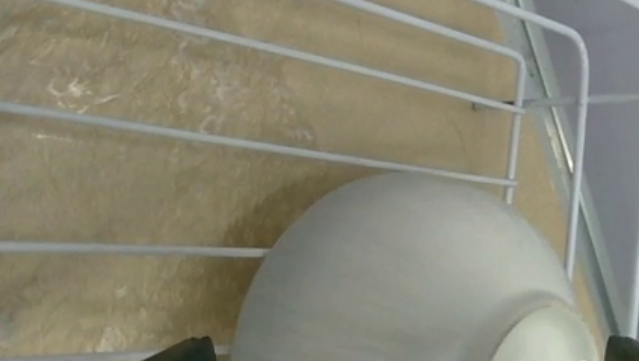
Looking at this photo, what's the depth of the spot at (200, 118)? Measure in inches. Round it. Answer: Its depth is about 9 inches.
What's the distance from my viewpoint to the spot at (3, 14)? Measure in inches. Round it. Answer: Depth: 7 inches.
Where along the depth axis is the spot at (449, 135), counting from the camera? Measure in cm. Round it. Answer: I'd say 27 centimetres.
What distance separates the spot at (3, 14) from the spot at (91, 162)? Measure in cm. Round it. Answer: Around 4 centimetres, point to point.
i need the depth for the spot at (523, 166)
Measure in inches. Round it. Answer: About 12 inches from the camera.
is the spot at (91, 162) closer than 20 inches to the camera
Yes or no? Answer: Yes.
